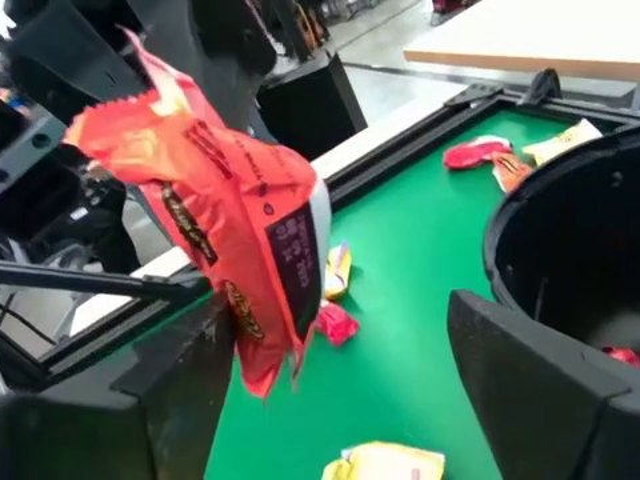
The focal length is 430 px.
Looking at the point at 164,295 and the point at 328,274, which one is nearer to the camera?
the point at 328,274

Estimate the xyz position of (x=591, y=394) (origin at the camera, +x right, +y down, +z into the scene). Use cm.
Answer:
(3.8, 2.2, 6.2)

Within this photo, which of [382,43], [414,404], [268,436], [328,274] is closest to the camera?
[414,404]

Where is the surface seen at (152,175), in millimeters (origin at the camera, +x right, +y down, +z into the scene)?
(-31, -12, 80)

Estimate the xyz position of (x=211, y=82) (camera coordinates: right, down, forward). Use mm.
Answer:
(-29, -42, 114)

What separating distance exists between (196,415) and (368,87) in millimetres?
3691

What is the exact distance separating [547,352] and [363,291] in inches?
14.44

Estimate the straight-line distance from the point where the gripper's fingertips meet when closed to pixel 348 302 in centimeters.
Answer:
32.9

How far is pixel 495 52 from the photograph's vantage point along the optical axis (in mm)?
690

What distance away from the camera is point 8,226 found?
0.522 feet

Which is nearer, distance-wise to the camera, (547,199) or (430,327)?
(547,199)

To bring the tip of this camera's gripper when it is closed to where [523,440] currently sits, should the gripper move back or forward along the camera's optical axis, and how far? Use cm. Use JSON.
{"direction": "back", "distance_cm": 3.2}

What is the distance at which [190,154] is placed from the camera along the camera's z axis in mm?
80

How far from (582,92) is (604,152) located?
364 millimetres

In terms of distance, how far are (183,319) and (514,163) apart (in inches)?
18.02

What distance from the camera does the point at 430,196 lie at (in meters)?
0.516

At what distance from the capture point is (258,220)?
86 mm

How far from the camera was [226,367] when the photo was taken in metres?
0.095

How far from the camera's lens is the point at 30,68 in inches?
4.89

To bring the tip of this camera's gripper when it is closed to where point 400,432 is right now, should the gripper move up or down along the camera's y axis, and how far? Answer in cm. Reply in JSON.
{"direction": "down", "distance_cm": 11.9}

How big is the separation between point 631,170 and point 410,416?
211 millimetres

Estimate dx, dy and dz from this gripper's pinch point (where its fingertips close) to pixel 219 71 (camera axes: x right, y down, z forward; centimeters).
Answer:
(-3.4, -6.4, 0.8)

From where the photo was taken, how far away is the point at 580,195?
25.6cm

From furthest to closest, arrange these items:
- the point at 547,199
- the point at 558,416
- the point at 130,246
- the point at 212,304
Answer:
the point at 130,246 > the point at 547,199 > the point at 212,304 > the point at 558,416

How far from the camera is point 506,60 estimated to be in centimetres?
67.0
